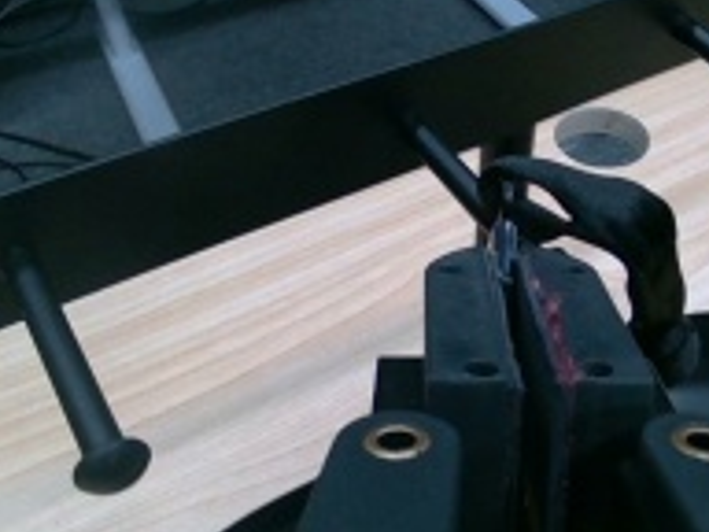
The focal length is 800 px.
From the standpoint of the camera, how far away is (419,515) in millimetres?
62

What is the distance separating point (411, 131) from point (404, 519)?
3.35 inches

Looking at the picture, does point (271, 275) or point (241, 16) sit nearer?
point (271, 275)

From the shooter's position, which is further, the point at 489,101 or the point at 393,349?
the point at 393,349

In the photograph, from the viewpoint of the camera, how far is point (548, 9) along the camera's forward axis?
5.475 feet

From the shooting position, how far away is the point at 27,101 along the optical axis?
157.2cm

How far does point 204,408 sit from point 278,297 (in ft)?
0.199

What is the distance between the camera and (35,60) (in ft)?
5.451

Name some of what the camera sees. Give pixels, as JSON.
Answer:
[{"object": "metal clip", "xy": [603, 223]}]

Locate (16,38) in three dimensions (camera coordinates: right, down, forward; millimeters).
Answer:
(-692, -469, 1719)

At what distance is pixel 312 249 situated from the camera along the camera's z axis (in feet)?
1.237

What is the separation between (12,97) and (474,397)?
5.483ft

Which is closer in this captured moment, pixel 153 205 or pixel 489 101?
pixel 153 205

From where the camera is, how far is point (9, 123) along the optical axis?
153.0 centimetres

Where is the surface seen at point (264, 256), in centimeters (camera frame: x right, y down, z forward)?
(-4.1, -0.4, 37.6)

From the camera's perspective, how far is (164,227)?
12.9 centimetres

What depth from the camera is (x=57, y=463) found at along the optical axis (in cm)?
31.5

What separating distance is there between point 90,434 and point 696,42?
0.431 ft
